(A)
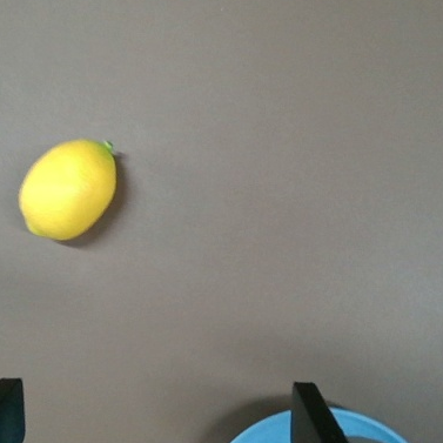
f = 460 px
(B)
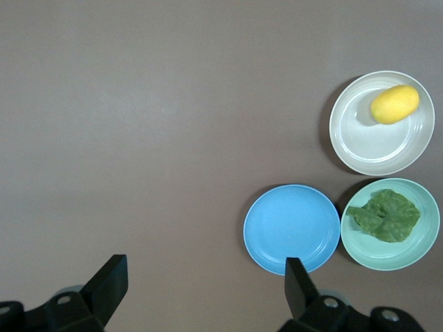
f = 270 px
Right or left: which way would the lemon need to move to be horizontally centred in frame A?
right
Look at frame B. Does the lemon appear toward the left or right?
right
